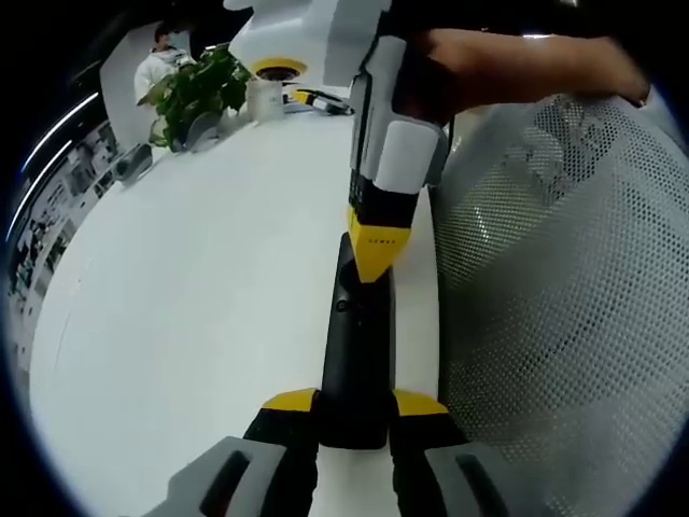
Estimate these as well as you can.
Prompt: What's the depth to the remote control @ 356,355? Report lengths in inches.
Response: The camera is 4.5 in from the remote control @ 356,355.

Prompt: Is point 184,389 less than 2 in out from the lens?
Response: No.

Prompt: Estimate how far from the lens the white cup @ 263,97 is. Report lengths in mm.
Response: That's 385 mm.

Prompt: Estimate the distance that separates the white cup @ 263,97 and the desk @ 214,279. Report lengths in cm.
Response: Around 48.0 cm.

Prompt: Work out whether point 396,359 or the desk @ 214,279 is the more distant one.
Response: My answer is the desk @ 214,279.

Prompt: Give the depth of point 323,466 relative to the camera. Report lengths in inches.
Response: About 3.7 in.

